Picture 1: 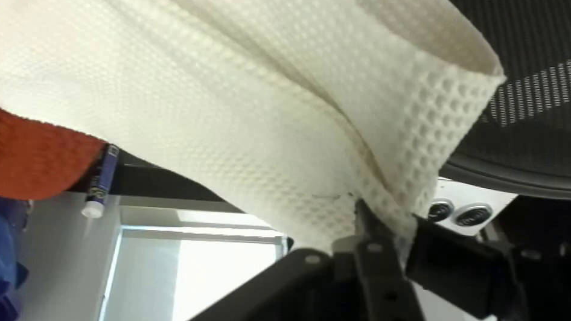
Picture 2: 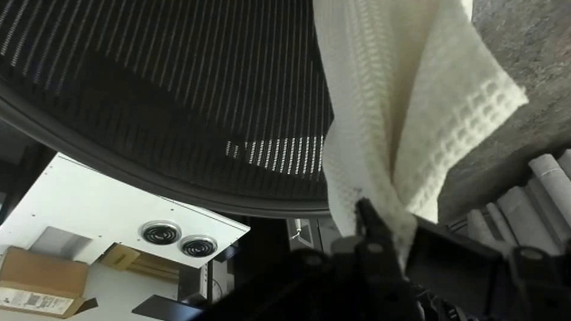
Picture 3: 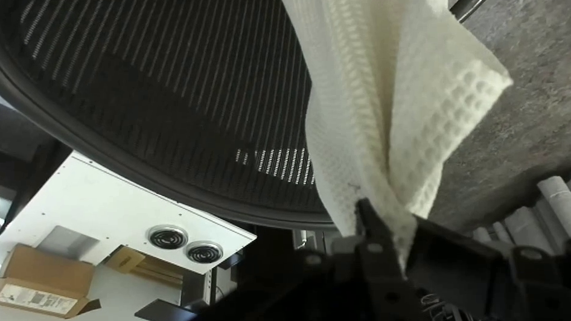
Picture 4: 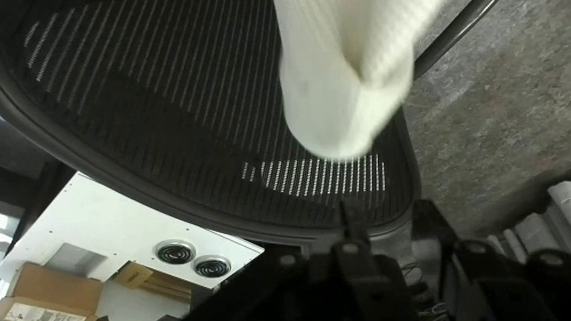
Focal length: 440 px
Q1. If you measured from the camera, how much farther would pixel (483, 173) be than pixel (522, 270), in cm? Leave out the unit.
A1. 176.4

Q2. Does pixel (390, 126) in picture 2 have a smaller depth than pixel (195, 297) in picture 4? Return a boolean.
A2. True

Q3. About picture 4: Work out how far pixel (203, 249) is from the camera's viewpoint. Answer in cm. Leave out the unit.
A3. 134.5

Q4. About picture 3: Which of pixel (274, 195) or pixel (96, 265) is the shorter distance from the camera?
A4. pixel (274, 195)

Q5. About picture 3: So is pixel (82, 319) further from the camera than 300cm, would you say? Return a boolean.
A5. False

